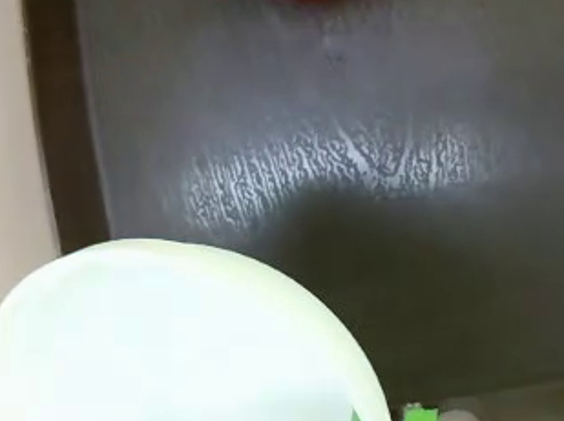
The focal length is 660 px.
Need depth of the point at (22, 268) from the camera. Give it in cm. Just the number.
34.5
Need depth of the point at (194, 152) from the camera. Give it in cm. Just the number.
31.7
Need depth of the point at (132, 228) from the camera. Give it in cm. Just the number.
32.7
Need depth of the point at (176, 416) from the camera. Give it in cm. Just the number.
16.3
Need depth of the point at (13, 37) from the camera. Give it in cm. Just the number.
33.3
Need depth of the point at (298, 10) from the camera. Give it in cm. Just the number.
30.1
